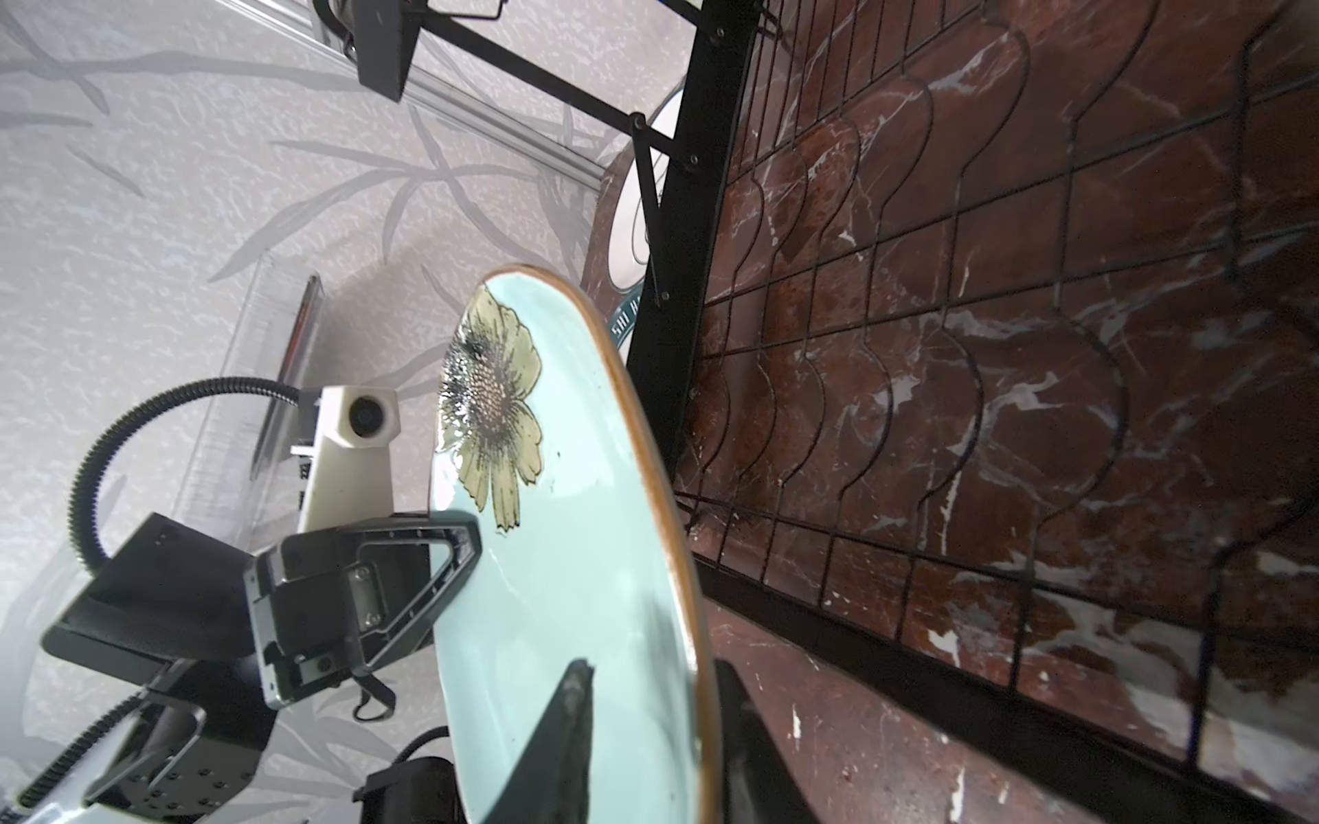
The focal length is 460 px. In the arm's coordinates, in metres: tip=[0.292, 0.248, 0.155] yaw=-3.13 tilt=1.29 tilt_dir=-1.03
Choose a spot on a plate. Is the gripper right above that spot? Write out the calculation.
Plate: pixel (579, 585)
Spot straight below the gripper: (1017, 689)
Offset right in the image ≈ -0.049 m
Offset up in the image ≈ 0.026 m
Image right, in the arm's axes = (cos(yaw), sin(yaw)) = (cos(-3.13), sin(-3.13)) = (-1.000, -0.012)
Image up, in the arm's axes = (-sin(yaw), cos(yaw)) = (0.012, -1.000)
Move = offset right × image right + offset up × image up = -0.049 × (-1.000, -0.012) + 0.026 × (0.012, -1.000) = (0.049, -0.025) m
Goal = tip + move = (0.292, 0.248) + (0.049, -0.025) = (0.341, 0.223) m
Distance to move = √(0.049² + (-0.025)²) = 0.055 m
Lined up (within 0.02 m)? 0.055 ≥ 0.02, so no
